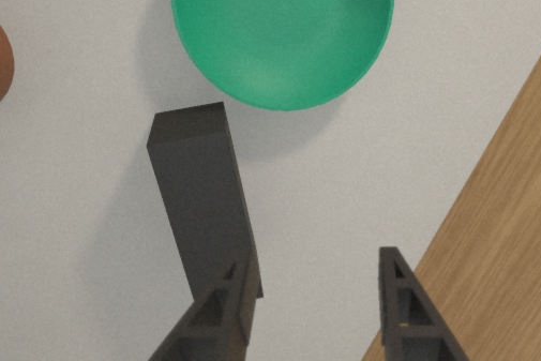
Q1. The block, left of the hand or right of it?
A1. left

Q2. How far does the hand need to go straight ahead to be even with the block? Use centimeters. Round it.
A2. 19 centimeters

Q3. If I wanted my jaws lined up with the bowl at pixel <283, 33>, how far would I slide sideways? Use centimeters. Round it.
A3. left: 4 centimeters

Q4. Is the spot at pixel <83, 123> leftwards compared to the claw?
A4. yep

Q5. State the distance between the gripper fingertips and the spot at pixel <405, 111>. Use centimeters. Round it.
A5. 35 centimeters

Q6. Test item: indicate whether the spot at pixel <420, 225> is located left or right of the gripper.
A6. right

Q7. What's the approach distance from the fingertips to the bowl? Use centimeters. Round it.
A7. 29 centimeters

